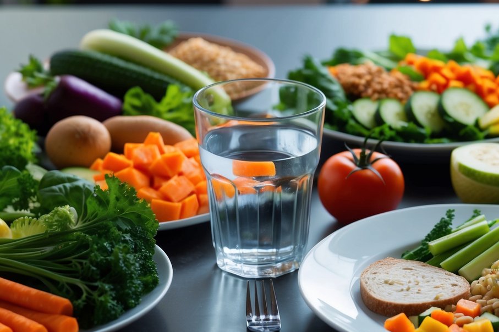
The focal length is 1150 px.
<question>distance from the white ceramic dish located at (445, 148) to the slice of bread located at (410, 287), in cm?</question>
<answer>24.2 cm</answer>
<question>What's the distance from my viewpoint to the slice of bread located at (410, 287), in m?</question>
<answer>0.841 m from the camera.</answer>
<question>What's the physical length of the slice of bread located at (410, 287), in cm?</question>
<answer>It's about 8.0 cm long.</answer>
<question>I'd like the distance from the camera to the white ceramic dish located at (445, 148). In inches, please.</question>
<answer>Somewhere near 41.4 in.</answer>
